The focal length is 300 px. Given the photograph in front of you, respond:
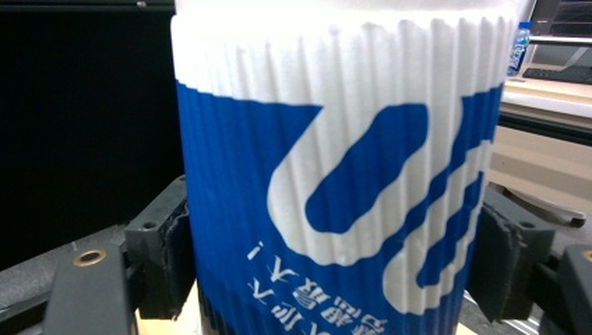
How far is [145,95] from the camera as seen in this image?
44.54 inches

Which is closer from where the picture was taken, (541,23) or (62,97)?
(62,97)

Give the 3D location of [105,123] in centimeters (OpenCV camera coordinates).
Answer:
(-67.9, -15.6, 107.8)

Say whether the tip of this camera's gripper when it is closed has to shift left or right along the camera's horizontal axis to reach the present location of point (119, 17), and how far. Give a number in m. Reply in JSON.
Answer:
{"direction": "left", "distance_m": 0.578}

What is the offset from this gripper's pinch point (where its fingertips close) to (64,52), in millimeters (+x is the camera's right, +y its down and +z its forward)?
(-713, -358, 807)

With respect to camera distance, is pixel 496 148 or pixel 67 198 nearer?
pixel 67 198

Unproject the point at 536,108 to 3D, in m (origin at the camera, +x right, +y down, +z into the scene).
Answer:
(0.860, -0.210, 1.071)

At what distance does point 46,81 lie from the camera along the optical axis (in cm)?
91.9

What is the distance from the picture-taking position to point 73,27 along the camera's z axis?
90.9 centimetres

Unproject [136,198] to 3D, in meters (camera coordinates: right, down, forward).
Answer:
(-0.666, 0.133, 1.264)

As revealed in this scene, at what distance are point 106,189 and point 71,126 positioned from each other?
0.892 feet

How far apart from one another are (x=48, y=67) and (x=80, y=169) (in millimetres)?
353

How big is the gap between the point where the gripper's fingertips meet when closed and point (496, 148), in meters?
1.440

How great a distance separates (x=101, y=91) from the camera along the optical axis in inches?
40.45

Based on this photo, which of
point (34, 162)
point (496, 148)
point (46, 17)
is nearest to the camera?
point (46, 17)

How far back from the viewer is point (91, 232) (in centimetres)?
118.8

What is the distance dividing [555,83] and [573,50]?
571 millimetres

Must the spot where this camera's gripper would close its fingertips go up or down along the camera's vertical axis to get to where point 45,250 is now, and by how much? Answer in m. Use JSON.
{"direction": "down", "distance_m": 0.298}

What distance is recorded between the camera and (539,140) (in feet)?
3.816

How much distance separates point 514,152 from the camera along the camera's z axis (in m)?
1.234

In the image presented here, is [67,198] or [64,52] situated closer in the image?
[64,52]

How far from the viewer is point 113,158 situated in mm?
1142

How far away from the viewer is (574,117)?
1016 millimetres

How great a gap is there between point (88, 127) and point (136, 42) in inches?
13.30

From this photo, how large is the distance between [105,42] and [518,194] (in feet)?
6.734

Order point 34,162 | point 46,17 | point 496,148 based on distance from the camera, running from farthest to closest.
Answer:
point 496,148, point 34,162, point 46,17

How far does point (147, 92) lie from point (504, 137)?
1431mm
